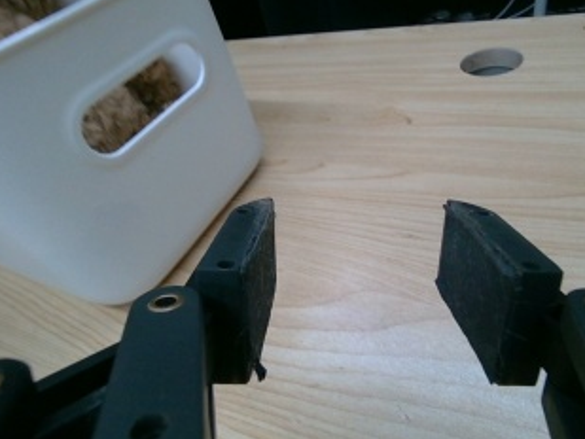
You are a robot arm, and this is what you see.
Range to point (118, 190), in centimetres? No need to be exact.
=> It's about 22cm away.
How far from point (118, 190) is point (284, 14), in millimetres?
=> approx 1454mm
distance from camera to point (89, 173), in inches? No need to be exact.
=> That's 8in.
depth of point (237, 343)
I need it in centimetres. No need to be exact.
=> 8cm.
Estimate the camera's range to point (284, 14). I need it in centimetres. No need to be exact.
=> That's 148cm.
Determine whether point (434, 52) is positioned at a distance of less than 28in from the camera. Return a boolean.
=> true
